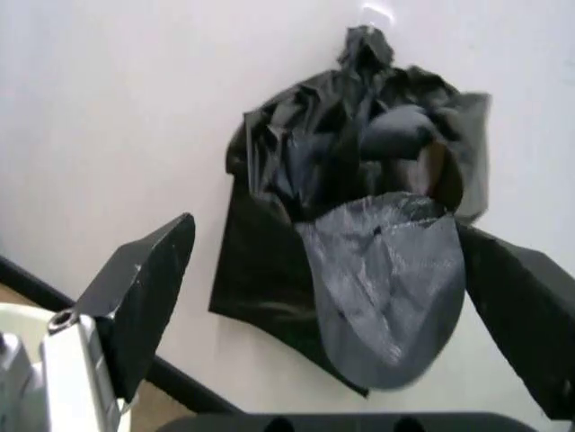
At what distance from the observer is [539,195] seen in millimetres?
425

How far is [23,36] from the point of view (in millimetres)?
602

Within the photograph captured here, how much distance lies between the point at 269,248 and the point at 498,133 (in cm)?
37.1

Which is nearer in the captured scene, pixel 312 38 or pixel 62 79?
pixel 312 38

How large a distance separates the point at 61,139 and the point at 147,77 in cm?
23.5

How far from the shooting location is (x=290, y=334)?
20.30 inches

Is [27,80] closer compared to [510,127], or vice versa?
[510,127]

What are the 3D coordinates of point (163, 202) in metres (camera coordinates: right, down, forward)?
(-0.235, -0.024, 0.574)

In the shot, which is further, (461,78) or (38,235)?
(38,235)

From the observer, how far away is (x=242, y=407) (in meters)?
0.594

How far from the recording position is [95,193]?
2.002ft

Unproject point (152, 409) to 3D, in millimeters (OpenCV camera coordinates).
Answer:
(-267, 292, 591)

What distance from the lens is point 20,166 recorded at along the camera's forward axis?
25.58 inches

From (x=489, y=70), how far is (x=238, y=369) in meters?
0.574

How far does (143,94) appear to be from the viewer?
0.554 meters

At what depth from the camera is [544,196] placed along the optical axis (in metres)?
0.424

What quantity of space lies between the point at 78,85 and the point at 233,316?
0.466 metres

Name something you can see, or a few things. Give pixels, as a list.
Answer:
- garbage bag [359,157]
